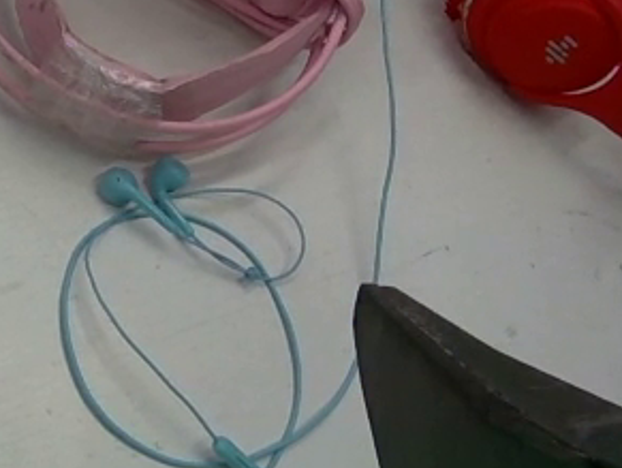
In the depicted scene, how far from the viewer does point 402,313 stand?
131 millimetres

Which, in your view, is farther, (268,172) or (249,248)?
(268,172)

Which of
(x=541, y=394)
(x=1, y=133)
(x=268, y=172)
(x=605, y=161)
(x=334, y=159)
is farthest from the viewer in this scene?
(x=605, y=161)

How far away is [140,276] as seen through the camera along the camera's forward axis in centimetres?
32.7

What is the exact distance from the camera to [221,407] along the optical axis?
12.56 inches

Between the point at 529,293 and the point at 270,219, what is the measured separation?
0.465 feet

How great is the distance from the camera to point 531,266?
0.447m

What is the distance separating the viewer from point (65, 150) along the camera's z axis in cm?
33.5

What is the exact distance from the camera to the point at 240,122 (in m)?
0.338

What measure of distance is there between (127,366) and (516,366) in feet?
0.717

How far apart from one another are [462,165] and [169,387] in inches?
8.56

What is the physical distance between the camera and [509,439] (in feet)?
0.297

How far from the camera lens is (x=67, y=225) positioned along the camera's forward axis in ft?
1.050

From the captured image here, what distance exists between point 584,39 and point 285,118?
6.62 inches

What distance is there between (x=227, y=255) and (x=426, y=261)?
0.345 ft

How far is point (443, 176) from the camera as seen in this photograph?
0.446m

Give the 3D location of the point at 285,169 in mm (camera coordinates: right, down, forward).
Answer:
(-13, -30, 393)

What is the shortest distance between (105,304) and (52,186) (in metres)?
0.053

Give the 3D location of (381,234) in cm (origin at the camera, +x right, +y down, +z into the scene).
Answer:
(3.1, 0.0, 40.4)

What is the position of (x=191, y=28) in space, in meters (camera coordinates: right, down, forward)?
(-0.058, -0.100, 0.406)

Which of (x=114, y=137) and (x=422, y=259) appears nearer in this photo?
(x=114, y=137)

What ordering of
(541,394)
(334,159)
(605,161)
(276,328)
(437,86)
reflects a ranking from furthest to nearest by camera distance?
(605,161) → (437,86) → (334,159) → (276,328) → (541,394)

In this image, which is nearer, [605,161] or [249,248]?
[249,248]
